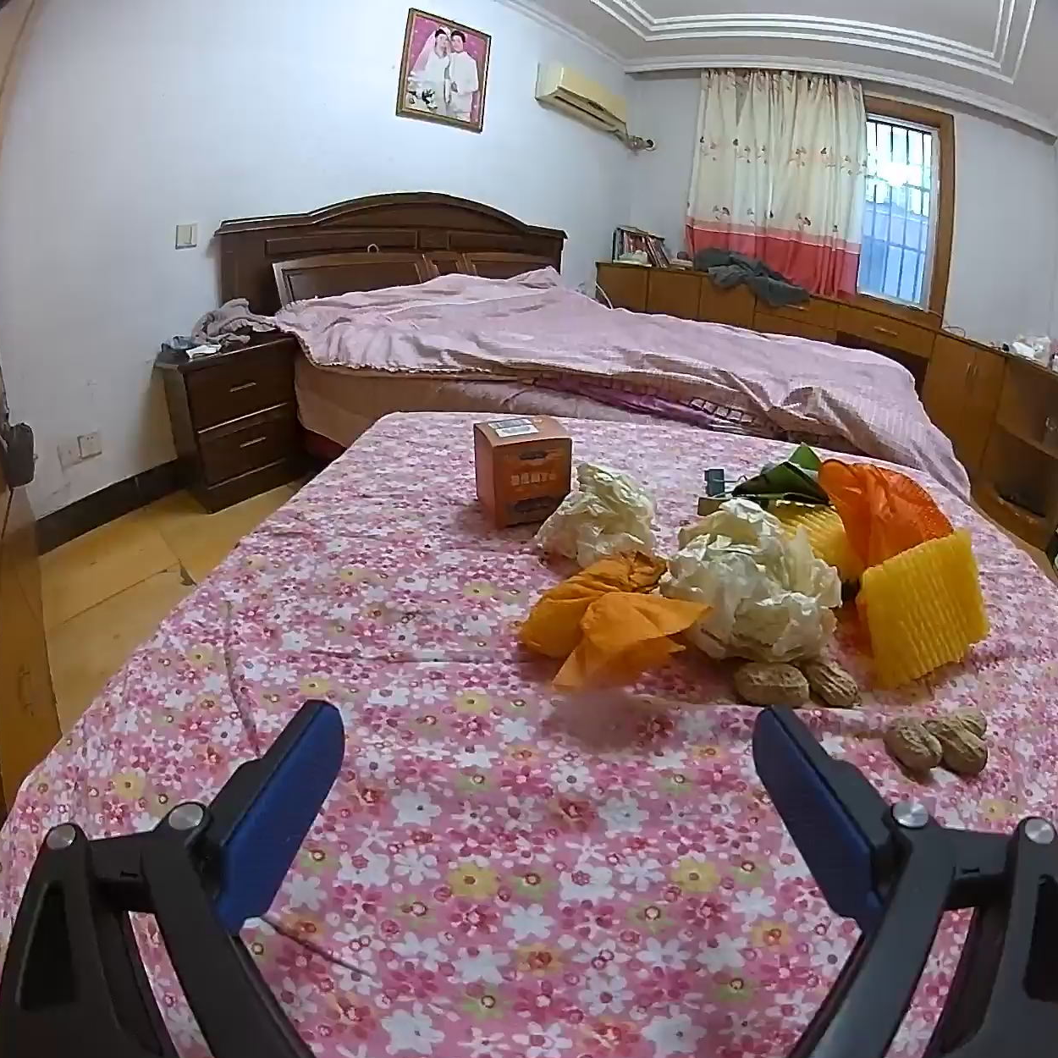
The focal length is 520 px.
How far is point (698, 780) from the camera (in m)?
0.146
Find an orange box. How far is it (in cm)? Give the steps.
Pixel: (522, 456)
Edges: (522, 417), (525, 522)
Size in pixels = √((525 - 522)² + (522 - 417)²) = 105 px
Real size ≈ 5.7 cm
Distance from the camera = focal length · real size / size in pixels = 520 · 5.7 / 105 = 28.2 cm
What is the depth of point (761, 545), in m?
0.181
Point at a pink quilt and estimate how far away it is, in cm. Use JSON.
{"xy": [452, 326], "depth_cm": 144.9}
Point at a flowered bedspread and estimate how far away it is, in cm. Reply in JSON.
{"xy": [574, 895], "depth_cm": 11.5}
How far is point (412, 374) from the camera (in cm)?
119.5
